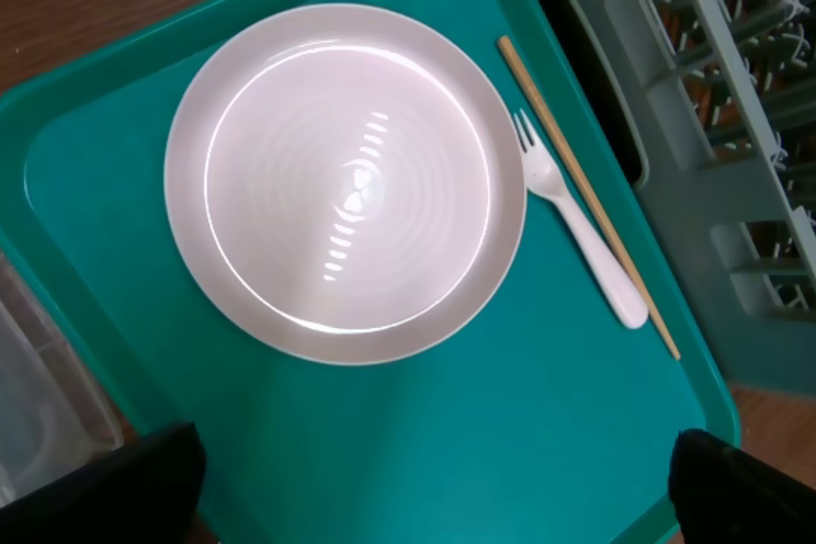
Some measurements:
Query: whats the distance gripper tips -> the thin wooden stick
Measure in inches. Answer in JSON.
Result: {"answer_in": 10.1}
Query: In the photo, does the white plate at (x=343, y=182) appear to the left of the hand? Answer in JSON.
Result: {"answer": true}
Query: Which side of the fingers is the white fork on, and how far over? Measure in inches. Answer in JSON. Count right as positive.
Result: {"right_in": 2.5}
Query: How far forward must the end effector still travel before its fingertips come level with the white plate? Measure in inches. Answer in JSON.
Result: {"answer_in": 7.6}
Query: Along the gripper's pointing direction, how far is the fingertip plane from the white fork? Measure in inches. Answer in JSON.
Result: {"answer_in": 8.8}
